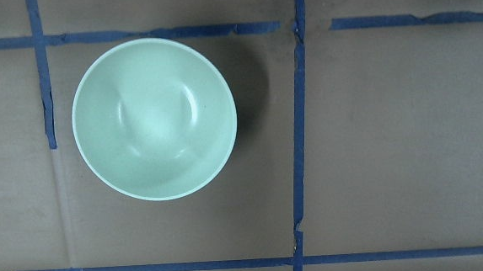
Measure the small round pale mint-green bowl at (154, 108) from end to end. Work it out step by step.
True span: about 13.4 cm
Edge pixels: (72, 119), (236, 119)
Span in pixels = 236 - 72 = 164 px
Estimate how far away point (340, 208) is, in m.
0.397
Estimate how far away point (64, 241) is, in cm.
40.5
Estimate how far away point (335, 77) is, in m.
0.363
